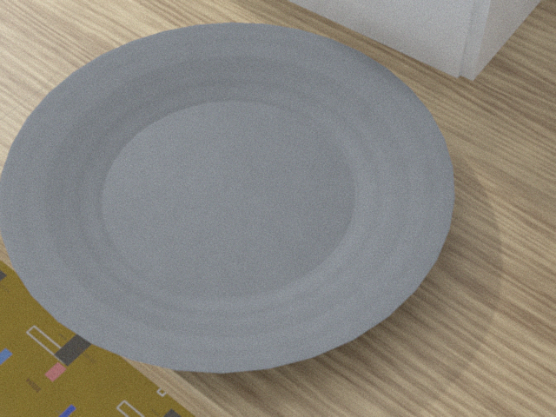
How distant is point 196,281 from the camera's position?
0.461 metres

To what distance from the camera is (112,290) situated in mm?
450

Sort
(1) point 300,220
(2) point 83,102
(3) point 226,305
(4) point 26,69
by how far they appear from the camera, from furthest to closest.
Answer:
(4) point 26,69, (2) point 83,102, (1) point 300,220, (3) point 226,305

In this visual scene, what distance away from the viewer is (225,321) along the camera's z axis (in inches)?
17.31

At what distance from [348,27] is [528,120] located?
0.133 metres

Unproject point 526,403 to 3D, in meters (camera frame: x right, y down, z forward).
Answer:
(0.117, 0.092, 0.422)

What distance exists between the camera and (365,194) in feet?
1.620

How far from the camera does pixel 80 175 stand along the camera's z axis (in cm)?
49.9

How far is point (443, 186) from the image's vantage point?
478 mm

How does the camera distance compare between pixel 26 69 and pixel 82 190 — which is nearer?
pixel 82 190

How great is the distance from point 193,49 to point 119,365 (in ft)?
2.347

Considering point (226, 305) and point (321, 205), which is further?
point (321, 205)

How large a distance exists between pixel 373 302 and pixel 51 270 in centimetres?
16.1

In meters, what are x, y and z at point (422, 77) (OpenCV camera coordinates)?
(0.090, -0.081, 0.559)

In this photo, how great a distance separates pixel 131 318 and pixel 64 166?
11.1 cm

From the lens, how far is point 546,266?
0.470 metres

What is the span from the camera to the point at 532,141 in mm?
525
